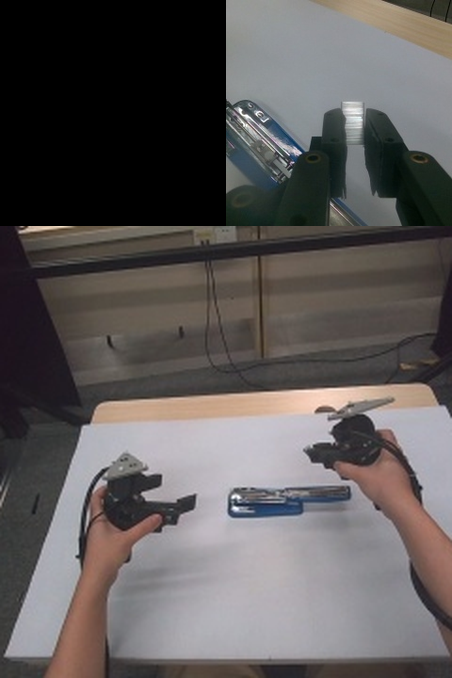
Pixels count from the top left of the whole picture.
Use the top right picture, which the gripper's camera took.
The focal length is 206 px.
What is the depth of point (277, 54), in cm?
28.7
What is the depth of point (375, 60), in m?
0.266
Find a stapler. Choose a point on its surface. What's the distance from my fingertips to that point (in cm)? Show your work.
Where the fingertips would meet: at (351, 124), depth ≈ 11.2 cm
Stapler: at (249, 137), depth ≈ 18.6 cm
Ahead = object depth − fingertip depth = 18.6 − 11.2 = 7.4 cm
Right of the fingertips ≈ -8.7 cm
Down from the fingertips ≈ 1.6 cm
Total distance = √(ahead² + right² + down²) = √(7.4² + (-8.7)² + 1.6²) = 11.5 cm
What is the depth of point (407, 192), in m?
0.066
